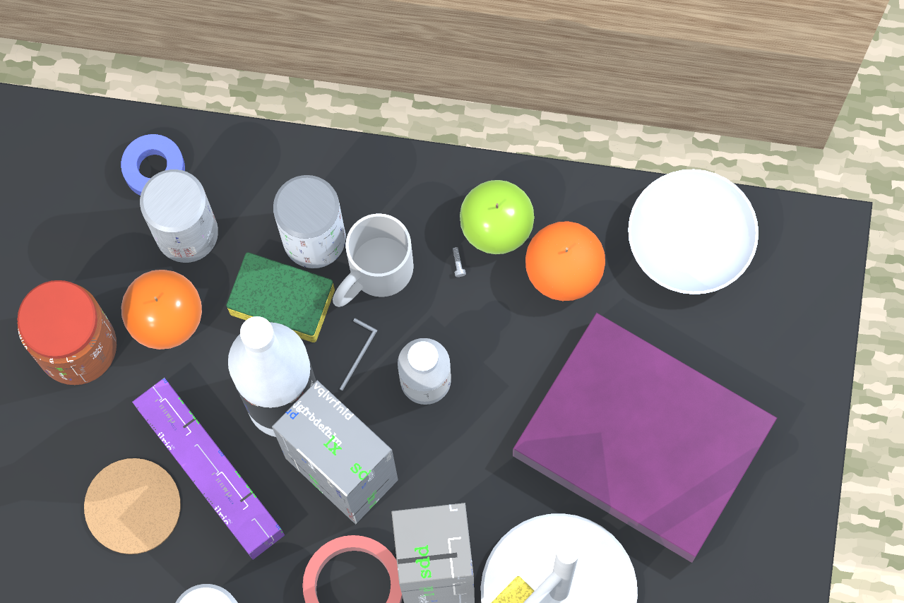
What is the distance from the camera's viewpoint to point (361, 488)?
2295 millimetres

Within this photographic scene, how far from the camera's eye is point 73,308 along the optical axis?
235.4 centimetres

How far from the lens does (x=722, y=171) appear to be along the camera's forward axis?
10.553 ft

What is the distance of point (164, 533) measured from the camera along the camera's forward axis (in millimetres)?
2419

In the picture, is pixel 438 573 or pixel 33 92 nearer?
pixel 438 573

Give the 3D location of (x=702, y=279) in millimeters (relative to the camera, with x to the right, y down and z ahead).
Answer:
(259, -22, 2469)

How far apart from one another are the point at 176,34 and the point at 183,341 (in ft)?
2.72

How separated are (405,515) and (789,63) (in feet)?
3.25

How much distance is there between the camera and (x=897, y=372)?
10.317 ft

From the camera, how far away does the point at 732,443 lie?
7.864 ft

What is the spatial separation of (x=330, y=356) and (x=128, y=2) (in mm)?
802

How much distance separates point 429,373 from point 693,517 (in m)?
0.30

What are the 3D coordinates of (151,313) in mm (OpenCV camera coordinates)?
(-303, 12, 2404)

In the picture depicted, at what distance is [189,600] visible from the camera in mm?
2283

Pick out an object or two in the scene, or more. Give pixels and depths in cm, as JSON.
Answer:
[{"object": "box", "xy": [643, 437], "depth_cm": 240.0}, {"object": "can", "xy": [309, 221], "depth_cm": 237.6}]

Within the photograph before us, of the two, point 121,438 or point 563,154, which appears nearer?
point 121,438

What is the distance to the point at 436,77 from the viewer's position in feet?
10.41

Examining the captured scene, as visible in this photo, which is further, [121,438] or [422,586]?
[121,438]
